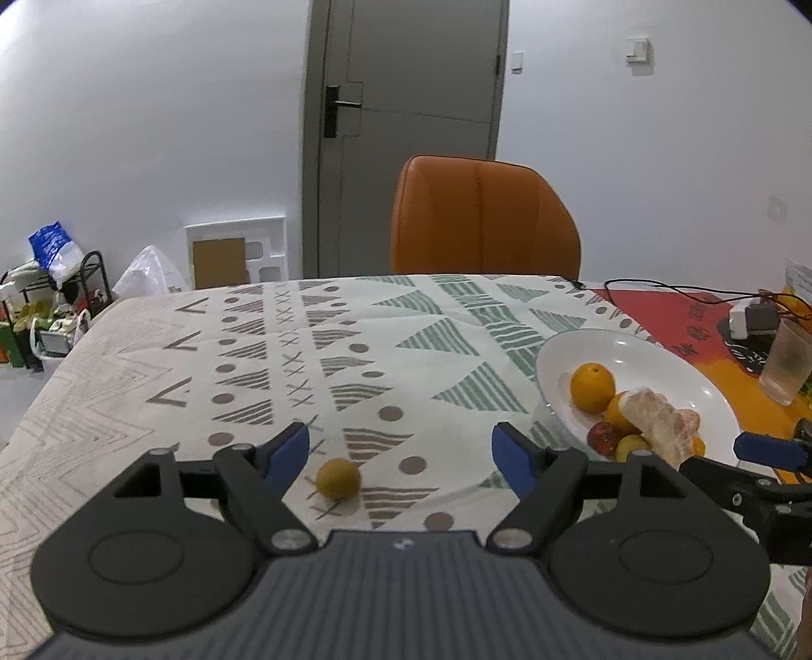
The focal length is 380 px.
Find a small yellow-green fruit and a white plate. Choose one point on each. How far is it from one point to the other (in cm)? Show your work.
Small yellow-green fruit: pixel (336, 477), depth ≈ 21.0 cm
White plate: pixel (638, 363), depth ≈ 33.4 cm
Gap across the image ≈ 28.7 cm
Depth gap = 33.4 − 21.0 = 12.4 cm
Total distance = √(gap across the image² + depth gap²) = √(28.7² + 12.4²) = 31.3 cm
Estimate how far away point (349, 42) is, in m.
1.22
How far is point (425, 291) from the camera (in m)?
0.48
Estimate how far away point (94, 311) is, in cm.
128.1
